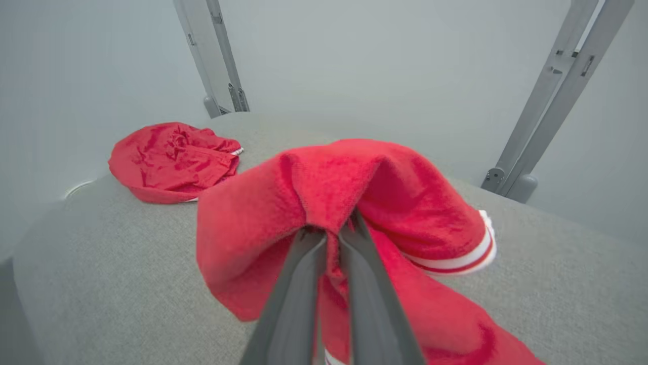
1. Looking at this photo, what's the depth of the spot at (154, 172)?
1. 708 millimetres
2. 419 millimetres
2
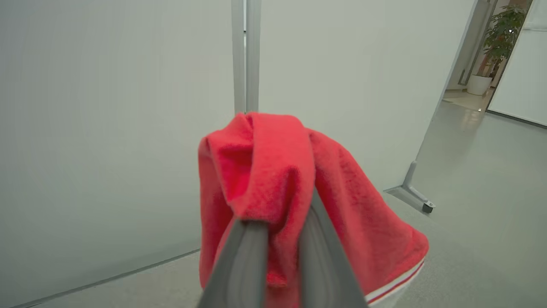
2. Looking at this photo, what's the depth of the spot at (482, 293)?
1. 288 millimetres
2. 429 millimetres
2
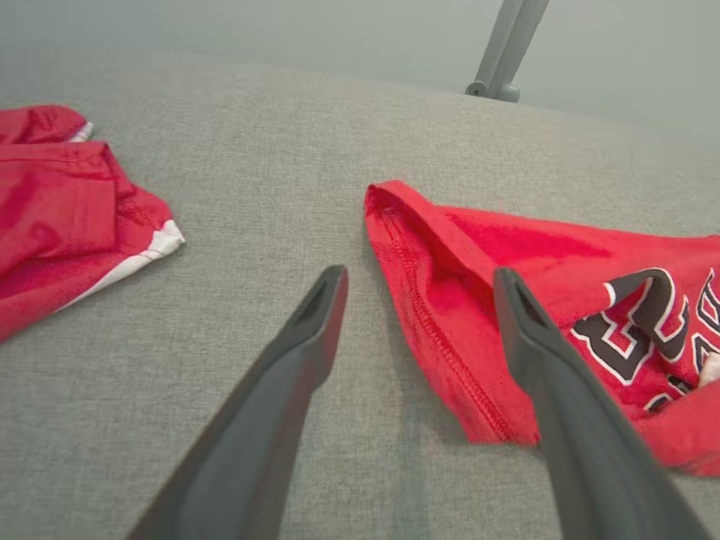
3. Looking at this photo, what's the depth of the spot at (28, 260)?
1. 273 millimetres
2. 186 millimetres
2
